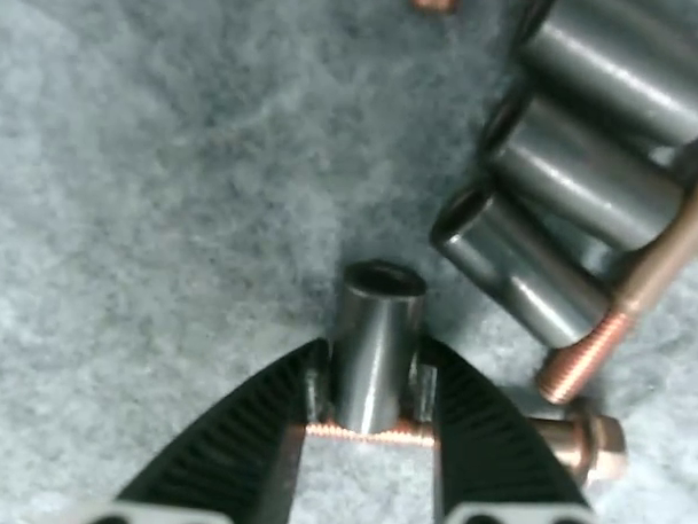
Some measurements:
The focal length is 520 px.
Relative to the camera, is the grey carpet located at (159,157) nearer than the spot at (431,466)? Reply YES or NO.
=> YES.
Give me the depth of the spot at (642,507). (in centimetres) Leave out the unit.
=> 13.6
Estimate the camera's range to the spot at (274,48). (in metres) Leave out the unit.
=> 0.096
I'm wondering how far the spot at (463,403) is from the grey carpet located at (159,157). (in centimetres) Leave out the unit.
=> 7.7
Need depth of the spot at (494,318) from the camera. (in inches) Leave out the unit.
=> 4.6
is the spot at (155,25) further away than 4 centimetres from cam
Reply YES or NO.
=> YES.
